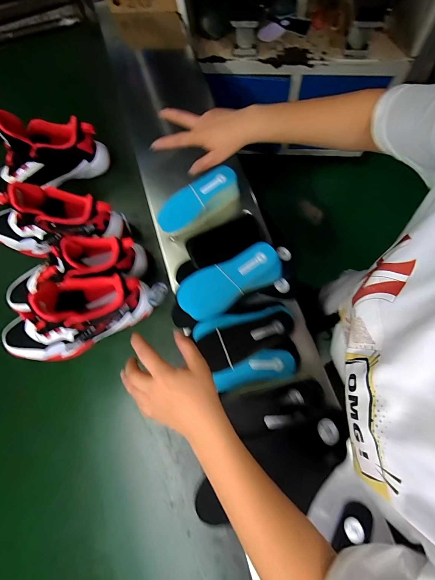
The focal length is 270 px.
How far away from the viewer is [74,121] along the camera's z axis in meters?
0.571

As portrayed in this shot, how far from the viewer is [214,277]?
514 millimetres

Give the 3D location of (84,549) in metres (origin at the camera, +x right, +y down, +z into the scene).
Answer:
(-0.226, 0.447, 0.523)

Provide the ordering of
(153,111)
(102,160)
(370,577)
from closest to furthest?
1. (370,577)
2. (102,160)
3. (153,111)

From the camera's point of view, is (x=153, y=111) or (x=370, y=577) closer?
(x=370, y=577)

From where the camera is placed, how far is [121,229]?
602 mm

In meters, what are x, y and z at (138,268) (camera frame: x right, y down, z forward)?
(-0.161, -0.050, 0.569)

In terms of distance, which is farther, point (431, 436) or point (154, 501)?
point (154, 501)

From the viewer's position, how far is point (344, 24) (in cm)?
79.8

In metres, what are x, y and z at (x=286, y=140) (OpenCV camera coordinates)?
(0.100, -0.216, 0.355)

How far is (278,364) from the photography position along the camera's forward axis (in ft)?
1.608

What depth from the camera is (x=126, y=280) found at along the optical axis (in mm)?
493

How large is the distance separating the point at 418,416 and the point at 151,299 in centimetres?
47.6

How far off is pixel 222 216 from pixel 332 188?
881 mm

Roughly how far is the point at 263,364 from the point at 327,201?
42.14 inches

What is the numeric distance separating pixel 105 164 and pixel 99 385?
50.6cm

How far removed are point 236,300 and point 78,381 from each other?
362 mm

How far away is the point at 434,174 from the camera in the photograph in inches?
10.22

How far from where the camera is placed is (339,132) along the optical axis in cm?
32.5

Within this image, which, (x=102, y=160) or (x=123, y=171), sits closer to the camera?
(x=102, y=160)

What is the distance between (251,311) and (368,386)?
297 mm

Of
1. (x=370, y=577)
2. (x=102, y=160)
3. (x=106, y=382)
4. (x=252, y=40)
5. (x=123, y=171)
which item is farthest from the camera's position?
(x=252, y=40)

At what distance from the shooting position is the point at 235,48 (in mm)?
815
